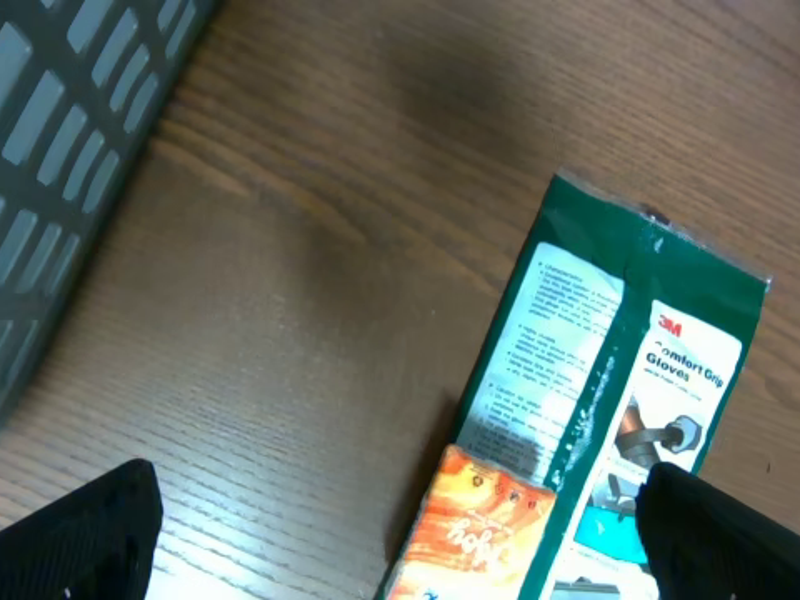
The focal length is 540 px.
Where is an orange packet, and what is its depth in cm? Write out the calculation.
Location: (485, 510)
Edge pixels: (416, 520), (527, 567)
Size in pixels = √((527 − 416)² + (567 − 520)²) = 121 px
Real size ≈ 5.1 cm
Distance = focal length × real size / size in pixels = 540 × 5.1 / 121 = 22.8 cm
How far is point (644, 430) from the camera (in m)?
0.277
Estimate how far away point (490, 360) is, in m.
0.275
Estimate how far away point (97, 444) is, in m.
0.252
